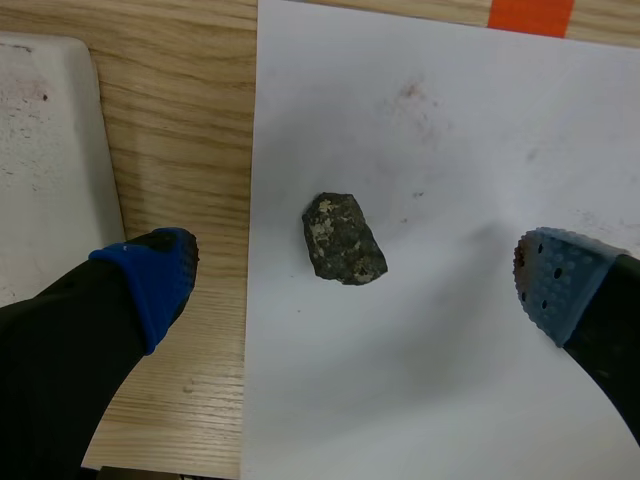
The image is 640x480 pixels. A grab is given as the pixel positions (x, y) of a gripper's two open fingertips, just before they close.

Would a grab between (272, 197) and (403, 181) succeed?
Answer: No

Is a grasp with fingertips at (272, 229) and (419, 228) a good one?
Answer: Yes

